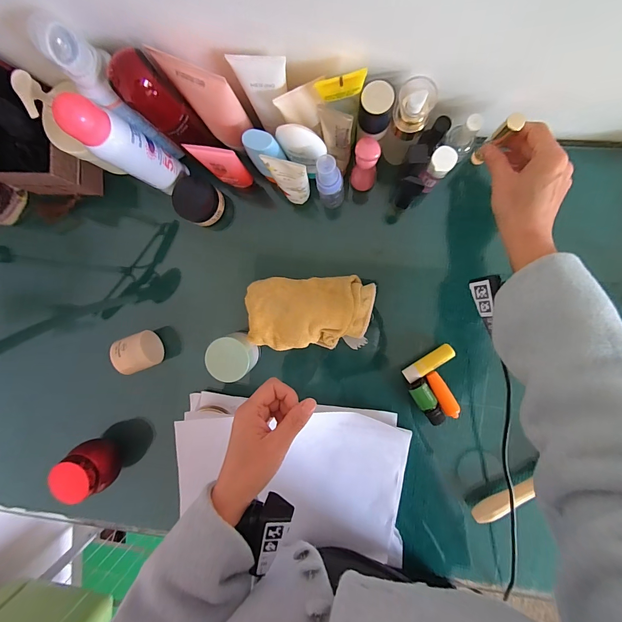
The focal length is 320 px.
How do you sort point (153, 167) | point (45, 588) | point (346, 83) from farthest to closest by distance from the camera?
1. point (45, 588)
2. point (153, 167)
3. point (346, 83)

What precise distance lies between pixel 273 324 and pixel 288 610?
276 mm

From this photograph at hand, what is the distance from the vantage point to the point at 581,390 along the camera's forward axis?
245 millimetres

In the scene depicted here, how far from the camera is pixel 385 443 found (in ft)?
1.434

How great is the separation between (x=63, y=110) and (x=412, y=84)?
309mm

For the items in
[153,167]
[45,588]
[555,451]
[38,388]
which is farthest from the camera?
[45,588]

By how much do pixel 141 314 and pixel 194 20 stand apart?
0.812 m

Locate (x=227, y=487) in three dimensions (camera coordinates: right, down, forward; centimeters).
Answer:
(-7.3, 15.5, 28.5)

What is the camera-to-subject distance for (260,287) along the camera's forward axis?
421 millimetres

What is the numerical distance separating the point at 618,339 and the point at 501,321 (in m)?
0.085

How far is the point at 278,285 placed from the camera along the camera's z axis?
420 millimetres

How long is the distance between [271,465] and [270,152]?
306 millimetres

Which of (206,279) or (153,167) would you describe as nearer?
(153,167)

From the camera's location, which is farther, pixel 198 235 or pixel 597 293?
pixel 198 235

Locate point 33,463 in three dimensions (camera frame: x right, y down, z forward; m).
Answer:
(-0.548, 0.300, 0.640)

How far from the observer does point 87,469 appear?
1.414 feet

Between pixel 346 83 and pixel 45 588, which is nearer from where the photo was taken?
pixel 346 83

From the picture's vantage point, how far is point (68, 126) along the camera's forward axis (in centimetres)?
28.8

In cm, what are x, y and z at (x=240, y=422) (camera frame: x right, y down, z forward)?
(-6.6, 10.4, 30.2)

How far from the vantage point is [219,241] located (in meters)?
1.136

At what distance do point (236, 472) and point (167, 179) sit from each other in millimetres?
350

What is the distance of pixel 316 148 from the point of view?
13.29 inches

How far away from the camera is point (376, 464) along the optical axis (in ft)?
1.455
